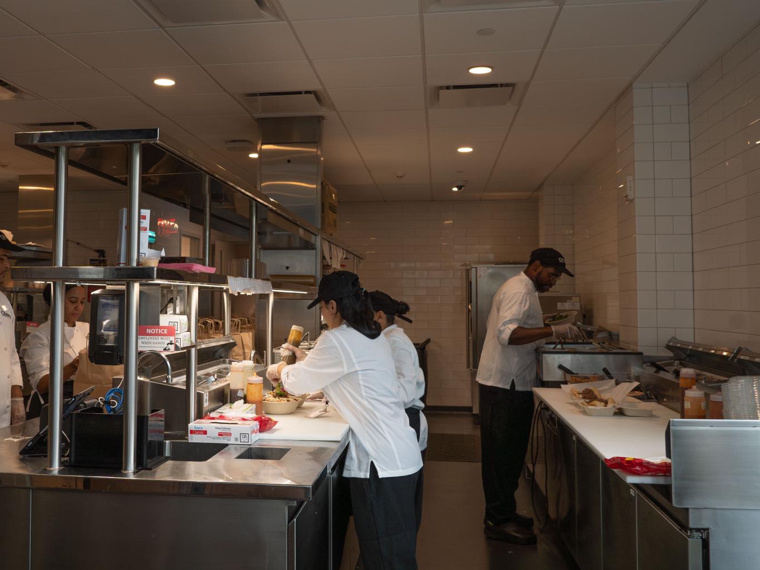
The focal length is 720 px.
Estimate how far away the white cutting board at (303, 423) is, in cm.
302.7
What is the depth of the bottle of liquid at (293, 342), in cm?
461.7
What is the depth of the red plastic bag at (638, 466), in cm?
240.8
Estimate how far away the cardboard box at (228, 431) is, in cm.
272.9
